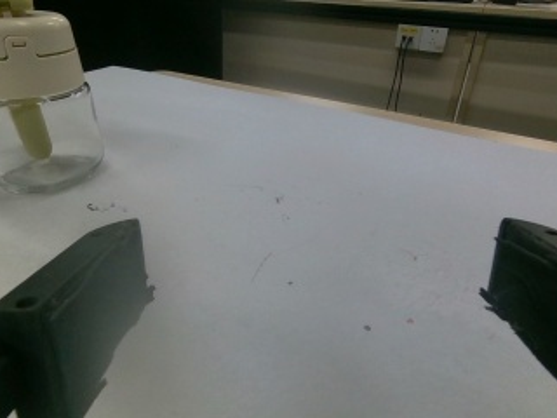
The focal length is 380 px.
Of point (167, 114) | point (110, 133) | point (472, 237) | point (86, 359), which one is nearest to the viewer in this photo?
point (86, 359)

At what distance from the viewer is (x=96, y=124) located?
0.301 meters

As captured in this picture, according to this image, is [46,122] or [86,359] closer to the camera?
[86,359]

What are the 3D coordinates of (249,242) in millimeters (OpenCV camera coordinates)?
(-18, 21, 234)

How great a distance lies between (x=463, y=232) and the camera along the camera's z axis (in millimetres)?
246

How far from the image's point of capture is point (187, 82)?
21.80 inches

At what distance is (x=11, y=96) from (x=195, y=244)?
0.154 metres

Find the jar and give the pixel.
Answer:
(26, 112)

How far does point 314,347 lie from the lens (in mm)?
169

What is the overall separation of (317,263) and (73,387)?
0.540ft

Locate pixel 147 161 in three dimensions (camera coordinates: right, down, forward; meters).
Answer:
(-0.114, -0.042, 0.329)

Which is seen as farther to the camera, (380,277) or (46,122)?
(46,122)

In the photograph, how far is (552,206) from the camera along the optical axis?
0.278m

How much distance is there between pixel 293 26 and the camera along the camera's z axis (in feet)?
4.990

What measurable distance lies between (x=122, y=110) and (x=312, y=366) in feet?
1.280

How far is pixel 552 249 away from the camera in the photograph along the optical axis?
0.222 feet

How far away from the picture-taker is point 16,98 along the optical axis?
0.805 feet

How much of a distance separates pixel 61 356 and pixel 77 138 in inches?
10.13
